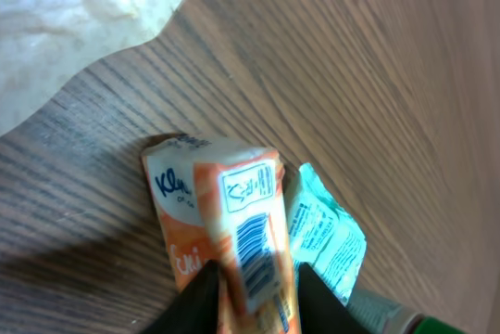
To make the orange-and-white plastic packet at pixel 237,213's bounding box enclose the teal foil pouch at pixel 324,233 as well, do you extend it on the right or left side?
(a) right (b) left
(a)
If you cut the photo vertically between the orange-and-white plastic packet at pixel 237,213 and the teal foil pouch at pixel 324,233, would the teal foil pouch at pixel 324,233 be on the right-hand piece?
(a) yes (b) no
(a)
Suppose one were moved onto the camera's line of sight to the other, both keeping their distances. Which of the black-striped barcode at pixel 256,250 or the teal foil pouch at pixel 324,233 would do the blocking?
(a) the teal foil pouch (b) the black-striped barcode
(b)
